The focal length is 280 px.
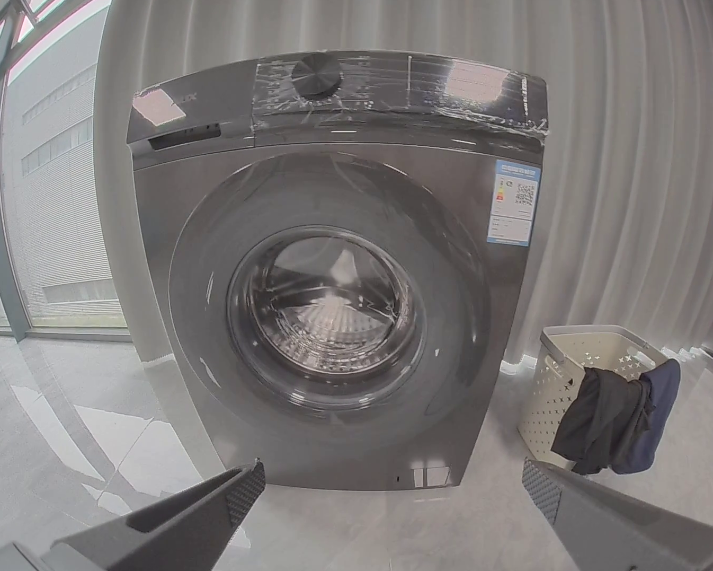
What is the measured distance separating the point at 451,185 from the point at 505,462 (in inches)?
29.09

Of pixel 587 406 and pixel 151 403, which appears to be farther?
pixel 151 403

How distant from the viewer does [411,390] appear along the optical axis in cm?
42.5

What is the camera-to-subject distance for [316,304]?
43.1cm

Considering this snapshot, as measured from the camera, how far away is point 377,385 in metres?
0.445

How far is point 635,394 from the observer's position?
0.409 metres

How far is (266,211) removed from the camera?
1.194 ft

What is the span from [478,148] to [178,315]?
1.570 ft

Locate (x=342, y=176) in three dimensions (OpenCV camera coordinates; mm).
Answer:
(-18, -137, 343)

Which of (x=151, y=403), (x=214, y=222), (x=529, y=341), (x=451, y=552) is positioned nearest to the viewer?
(x=214, y=222)

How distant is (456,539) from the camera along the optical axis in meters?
0.423

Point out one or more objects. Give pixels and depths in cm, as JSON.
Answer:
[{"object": "washing machine", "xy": [336, 269], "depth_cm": 40.2}]

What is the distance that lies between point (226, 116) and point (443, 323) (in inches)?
16.15

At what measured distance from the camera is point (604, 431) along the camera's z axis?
0.386 m

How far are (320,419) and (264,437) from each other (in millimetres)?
145

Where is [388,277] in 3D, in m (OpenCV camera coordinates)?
(0.045, -0.012, 0.390)

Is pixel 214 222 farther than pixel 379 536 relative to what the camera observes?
No

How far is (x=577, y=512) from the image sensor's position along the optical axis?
0.046m
